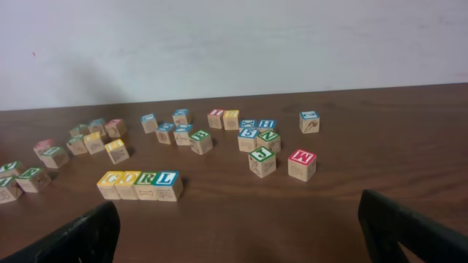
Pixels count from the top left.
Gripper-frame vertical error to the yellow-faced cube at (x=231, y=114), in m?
0.098 m down
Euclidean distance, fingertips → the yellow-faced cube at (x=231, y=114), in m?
about 0.390 m
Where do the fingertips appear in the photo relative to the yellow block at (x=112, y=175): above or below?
below
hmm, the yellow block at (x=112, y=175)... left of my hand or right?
left
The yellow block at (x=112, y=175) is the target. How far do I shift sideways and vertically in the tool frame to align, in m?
0.182 m left / 0.141 m down
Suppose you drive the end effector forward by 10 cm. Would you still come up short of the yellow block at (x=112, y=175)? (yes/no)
yes
